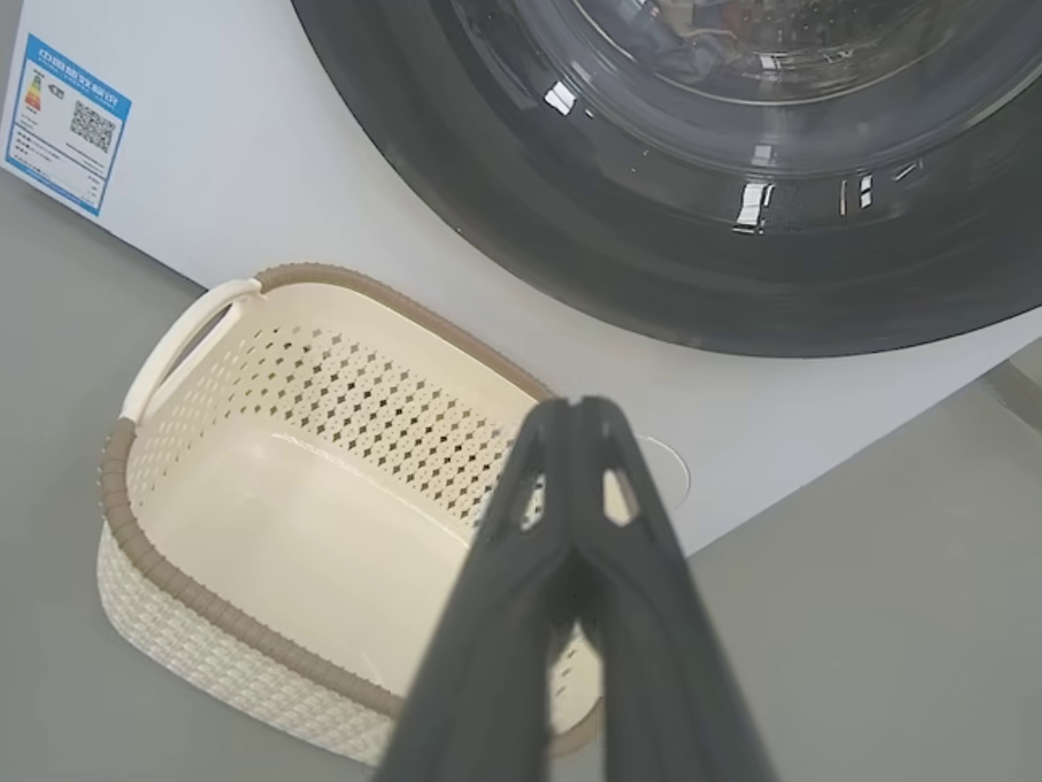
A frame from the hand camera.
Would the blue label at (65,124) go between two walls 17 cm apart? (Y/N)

Y.

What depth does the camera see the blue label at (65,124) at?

0.497 m from the camera.

